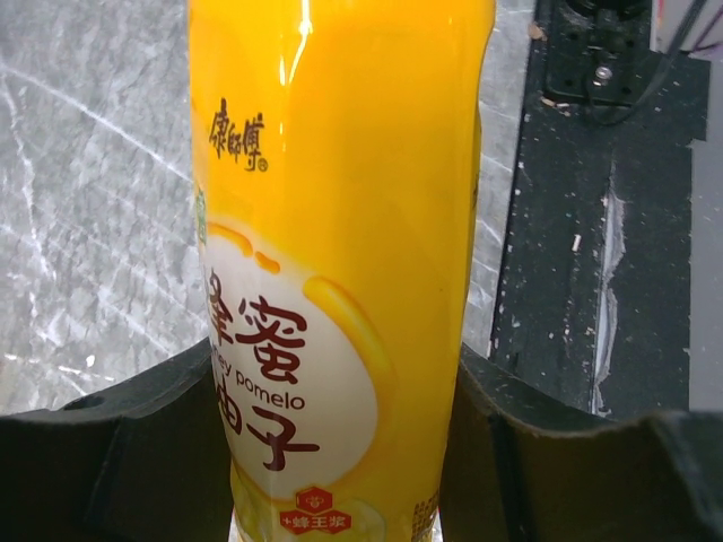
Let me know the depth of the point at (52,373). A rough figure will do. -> 0.29 m
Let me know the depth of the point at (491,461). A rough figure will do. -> 0.07 m
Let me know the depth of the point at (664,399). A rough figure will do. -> 0.26 m
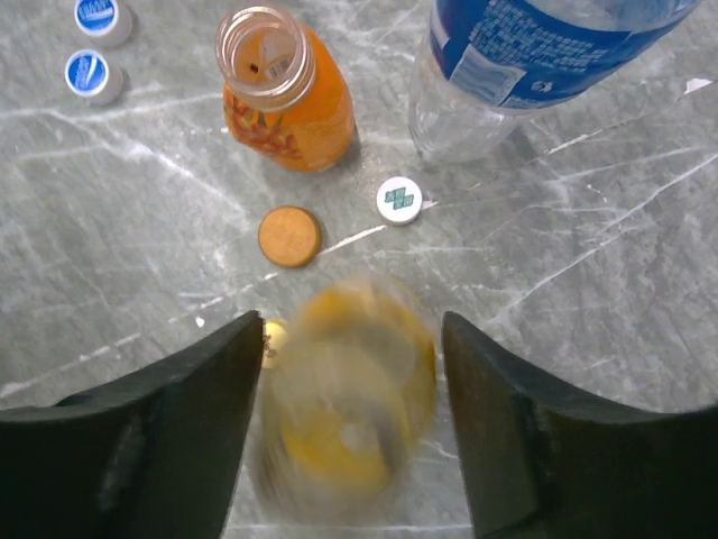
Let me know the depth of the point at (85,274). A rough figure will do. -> 0.30 m
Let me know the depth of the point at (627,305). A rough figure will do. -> 0.28 m
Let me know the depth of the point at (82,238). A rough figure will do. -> 0.29 m
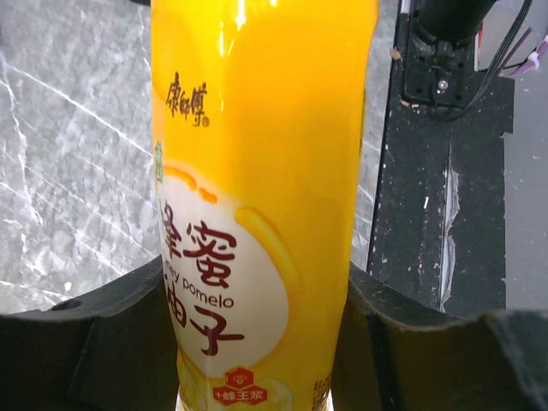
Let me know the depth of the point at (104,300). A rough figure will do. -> 0.08 m
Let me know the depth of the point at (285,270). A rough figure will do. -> 0.07 m
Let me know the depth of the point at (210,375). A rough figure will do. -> 0.08 m
